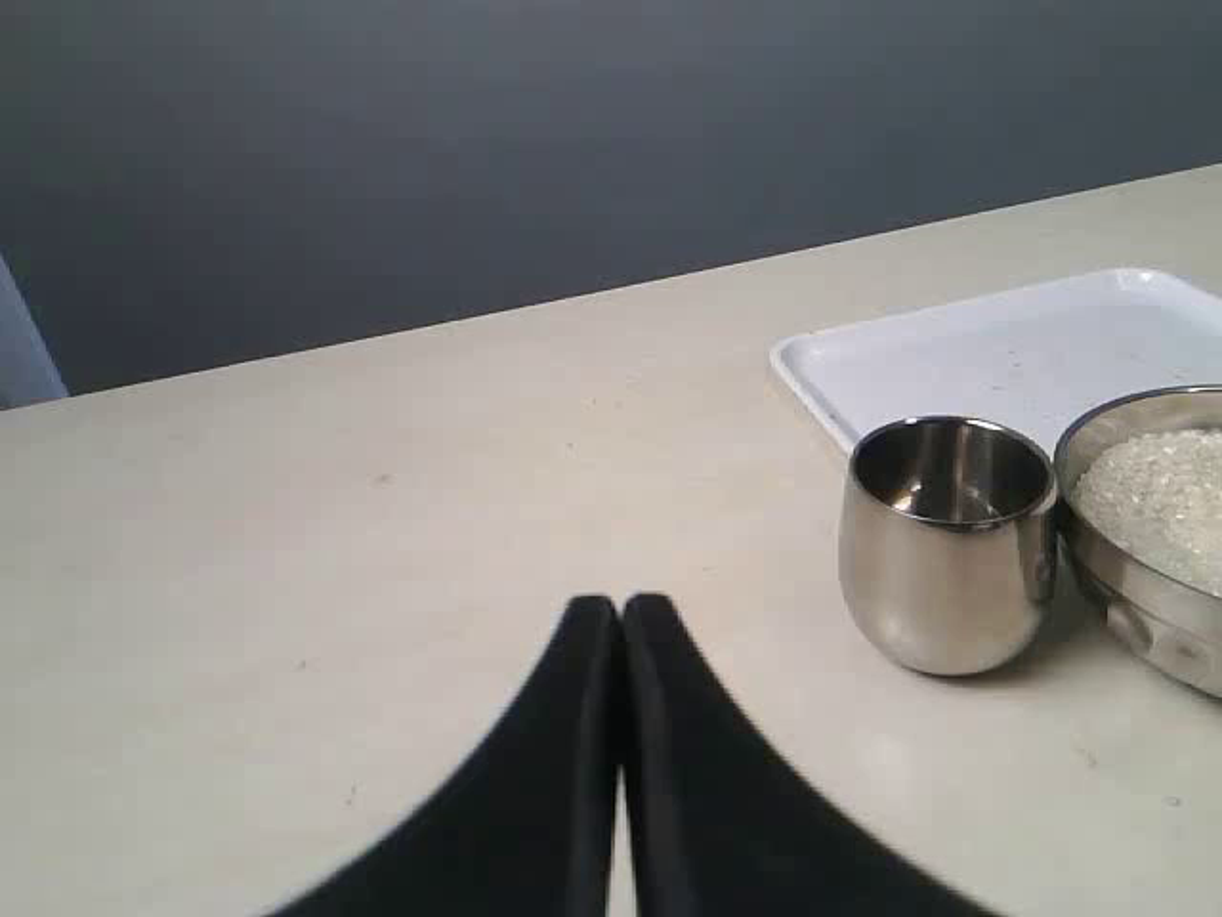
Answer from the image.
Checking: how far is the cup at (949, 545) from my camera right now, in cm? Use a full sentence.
The cup at (949, 545) lies at roughly 32.4 centimetres from the camera.

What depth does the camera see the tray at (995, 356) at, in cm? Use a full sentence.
Relative to the camera, the tray at (995, 356) sits at a depth of 57.3 centimetres.

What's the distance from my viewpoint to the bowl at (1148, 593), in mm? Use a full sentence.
The camera is separated from the bowl at (1148, 593) by 321 millimetres.

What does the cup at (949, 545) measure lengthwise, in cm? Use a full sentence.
Physically, the cup at (949, 545) is about 10.7 centimetres in length.

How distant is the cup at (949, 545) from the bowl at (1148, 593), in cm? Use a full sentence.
Measured in 3D, the distance from the bowl at (1148, 593) to the cup at (949, 545) is 6.7 centimetres.

